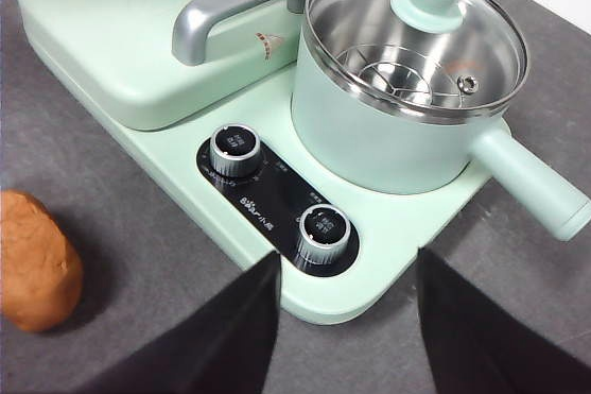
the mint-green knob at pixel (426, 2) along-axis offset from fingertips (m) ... 0.212
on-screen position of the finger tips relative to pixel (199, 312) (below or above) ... above
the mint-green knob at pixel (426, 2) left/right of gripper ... right
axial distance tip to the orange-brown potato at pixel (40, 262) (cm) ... 13.1
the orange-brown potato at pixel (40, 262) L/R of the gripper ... left
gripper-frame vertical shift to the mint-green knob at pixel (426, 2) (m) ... up: 0.050
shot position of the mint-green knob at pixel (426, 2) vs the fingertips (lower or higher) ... higher
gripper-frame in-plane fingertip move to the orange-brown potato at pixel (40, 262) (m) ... left: 0.178; down: 0.089
